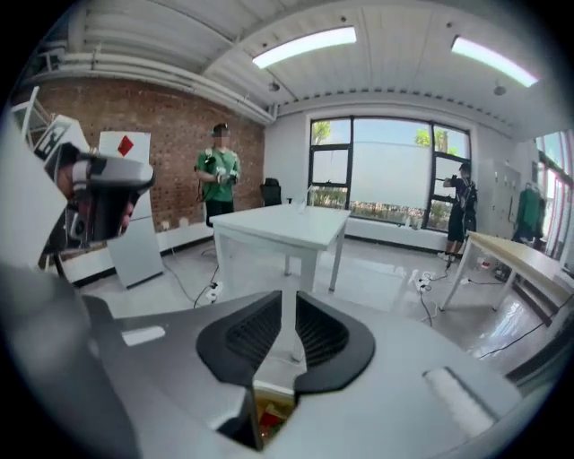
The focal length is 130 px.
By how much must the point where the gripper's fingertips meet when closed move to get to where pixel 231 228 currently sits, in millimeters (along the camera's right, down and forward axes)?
(-241, -37, 427)

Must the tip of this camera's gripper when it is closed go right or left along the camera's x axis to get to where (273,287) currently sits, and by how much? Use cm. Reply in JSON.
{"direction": "left", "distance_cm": 16.5}

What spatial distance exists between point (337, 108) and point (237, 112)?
6.489 ft

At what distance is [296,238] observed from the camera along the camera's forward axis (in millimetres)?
376

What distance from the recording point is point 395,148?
2.001 meters

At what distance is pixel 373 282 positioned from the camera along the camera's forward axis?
1.284 meters

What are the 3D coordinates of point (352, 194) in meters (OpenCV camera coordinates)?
(1.265, -0.631, 2.638)

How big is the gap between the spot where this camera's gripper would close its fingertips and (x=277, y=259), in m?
1.758

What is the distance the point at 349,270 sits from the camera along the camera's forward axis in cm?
155.1

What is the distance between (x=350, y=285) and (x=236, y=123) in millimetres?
3263

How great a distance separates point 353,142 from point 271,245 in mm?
2916

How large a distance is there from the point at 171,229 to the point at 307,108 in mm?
3317

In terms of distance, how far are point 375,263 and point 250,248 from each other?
188.1cm

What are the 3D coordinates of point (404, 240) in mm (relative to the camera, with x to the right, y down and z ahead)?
(2164, 314, 2114)

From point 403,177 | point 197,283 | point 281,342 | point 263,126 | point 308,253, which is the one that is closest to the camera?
point 308,253

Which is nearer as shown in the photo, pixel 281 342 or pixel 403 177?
pixel 281 342

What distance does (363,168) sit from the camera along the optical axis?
2405 mm

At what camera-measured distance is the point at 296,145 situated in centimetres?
269.0

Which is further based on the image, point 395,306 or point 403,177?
point 403,177

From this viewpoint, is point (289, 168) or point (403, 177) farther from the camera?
point (289, 168)

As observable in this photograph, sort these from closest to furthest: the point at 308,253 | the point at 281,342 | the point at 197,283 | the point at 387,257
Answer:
1. the point at 308,253
2. the point at 281,342
3. the point at 197,283
4. the point at 387,257

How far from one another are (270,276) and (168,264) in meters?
1.403

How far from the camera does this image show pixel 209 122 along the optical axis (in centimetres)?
173.0

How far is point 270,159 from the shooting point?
304.2cm

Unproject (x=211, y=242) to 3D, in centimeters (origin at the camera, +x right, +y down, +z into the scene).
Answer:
(-144.9, 33.0, 221.6)

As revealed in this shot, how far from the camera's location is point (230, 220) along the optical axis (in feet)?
1.820

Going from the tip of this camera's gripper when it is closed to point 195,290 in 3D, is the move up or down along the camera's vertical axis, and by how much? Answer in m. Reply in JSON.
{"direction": "down", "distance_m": 0.595}
